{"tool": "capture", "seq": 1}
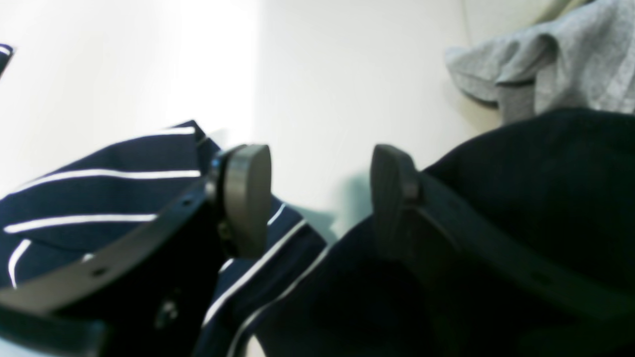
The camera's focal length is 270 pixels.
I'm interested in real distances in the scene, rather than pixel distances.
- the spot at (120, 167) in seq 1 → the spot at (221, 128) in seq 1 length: 2.8 inches
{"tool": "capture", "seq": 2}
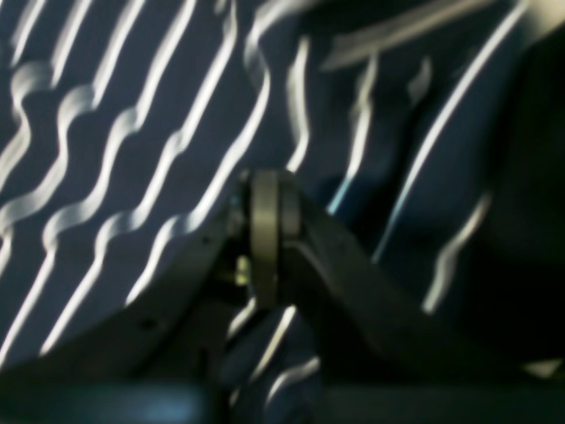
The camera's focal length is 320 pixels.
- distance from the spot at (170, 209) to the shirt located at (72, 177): 2.5 inches
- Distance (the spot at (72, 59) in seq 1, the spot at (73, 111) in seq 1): 1.8 inches
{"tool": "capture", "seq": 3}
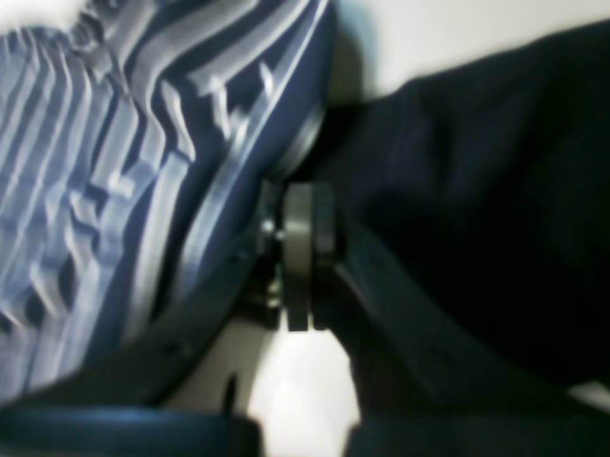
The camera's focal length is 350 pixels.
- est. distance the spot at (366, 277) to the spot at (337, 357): 3.9 inches
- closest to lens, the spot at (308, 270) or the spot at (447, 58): The spot at (308, 270)
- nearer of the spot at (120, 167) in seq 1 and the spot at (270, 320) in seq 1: The spot at (270, 320) in seq 1
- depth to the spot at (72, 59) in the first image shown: 8.2 inches
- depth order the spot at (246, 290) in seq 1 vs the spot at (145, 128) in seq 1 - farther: The spot at (145, 128) in seq 1
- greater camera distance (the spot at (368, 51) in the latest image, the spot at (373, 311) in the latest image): The spot at (368, 51) in the latest image
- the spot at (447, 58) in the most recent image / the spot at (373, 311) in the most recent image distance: 5.7 inches
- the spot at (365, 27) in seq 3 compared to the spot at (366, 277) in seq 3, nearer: The spot at (366, 277) in seq 3
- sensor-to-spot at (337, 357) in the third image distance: 6.3 inches
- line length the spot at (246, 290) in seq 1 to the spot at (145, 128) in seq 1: 5.4 inches
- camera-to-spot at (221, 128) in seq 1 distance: 7.8 inches
